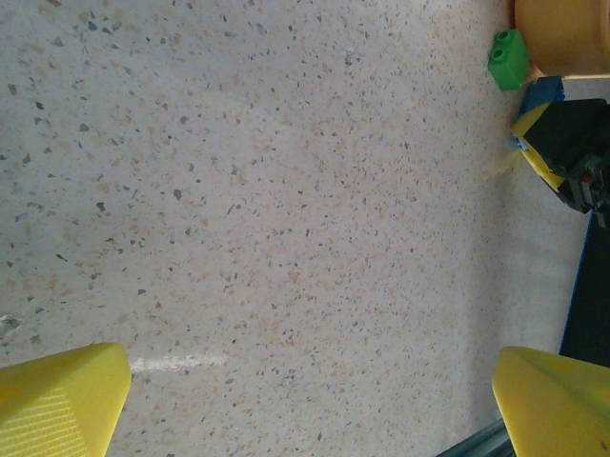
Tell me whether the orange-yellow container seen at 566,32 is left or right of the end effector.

Right, as far as I can tell.

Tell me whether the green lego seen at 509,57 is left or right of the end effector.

Right, as far as I can tell.

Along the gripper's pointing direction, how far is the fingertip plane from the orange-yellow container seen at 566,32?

It's 10.2 inches.

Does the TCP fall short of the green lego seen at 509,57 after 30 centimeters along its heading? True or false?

False

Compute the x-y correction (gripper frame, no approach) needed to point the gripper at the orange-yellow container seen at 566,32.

Go 7.7 inches to the right and 3.1 inches up.

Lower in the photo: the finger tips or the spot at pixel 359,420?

The spot at pixel 359,420 is lower in the photo.

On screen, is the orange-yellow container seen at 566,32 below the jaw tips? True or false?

False.

